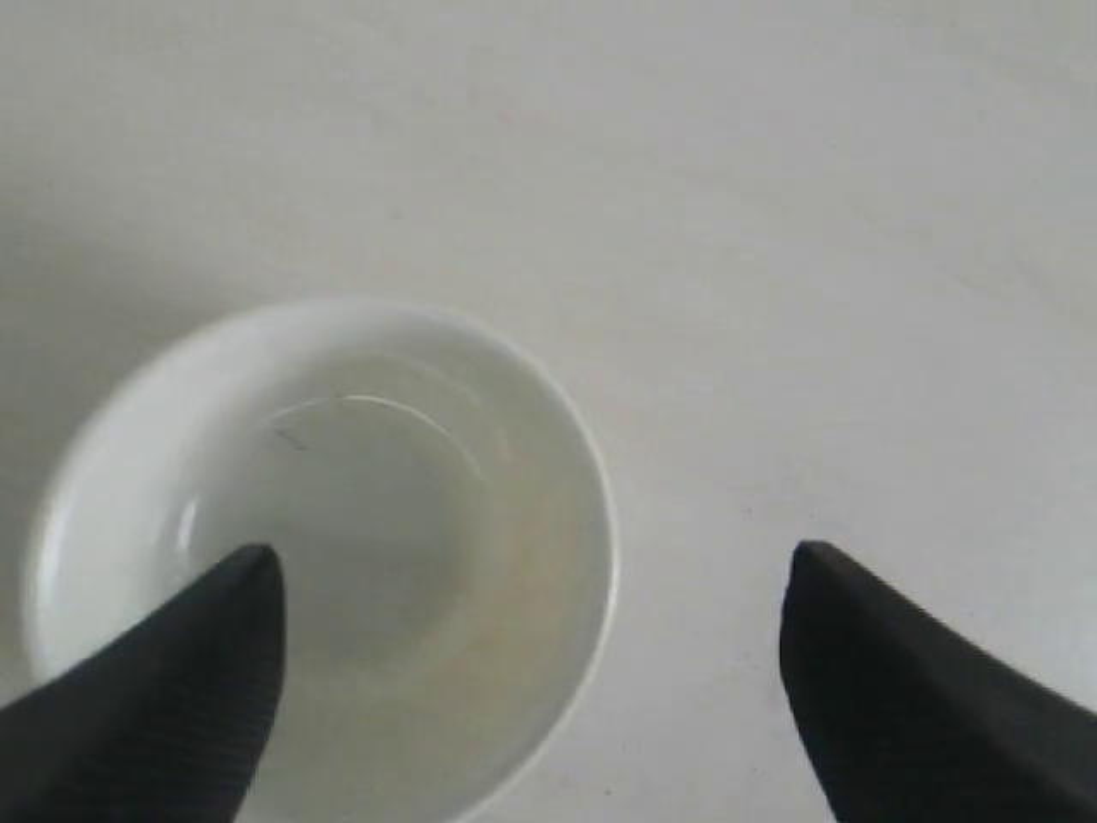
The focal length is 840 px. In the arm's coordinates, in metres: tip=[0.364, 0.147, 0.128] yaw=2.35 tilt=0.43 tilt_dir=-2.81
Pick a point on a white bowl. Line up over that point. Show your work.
White bowl: pixel (420, 479)
Where the gripper would land: (448, 497)
Error right in the image ~ -0.009 m
Error up in the image ~ 0.006 m
Image right, in the arm's axes = (cos(yaw), sin(yaw)) = (cos(2.35), sin(2.35)) = (-0.703, 0.711)
Image up, in the arm's axes = (-sin(yaw), cos(yaw)) = (-0.711, -0.703)
Move = error right * image right + error up * image up = -0.009 * (-0.703, 0.711) + 0.006 * (-0.711, -0.703) = (0.002, -0.011) m
Target = tip + move = (0.364, 0.147) + (0.002, -0.011) = (0.366, 0.136) m
Distance to move = sqrt(0.002**2 + (-0.011)**2) = 0.011 m
Already lined up (within 0.02 m)? 0.011 < 0.02, so yes
